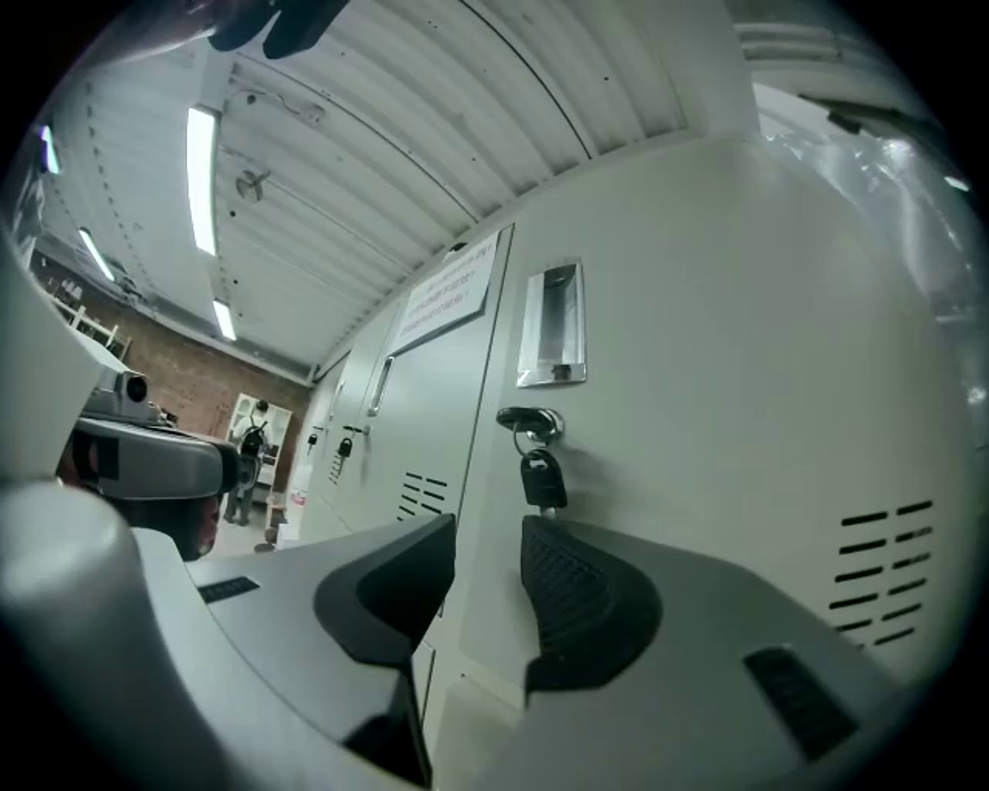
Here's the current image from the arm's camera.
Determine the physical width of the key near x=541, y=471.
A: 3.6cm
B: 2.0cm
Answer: B
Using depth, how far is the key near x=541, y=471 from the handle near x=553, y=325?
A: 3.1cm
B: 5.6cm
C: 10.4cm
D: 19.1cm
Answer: C
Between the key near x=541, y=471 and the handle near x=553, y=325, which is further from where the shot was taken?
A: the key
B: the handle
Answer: B
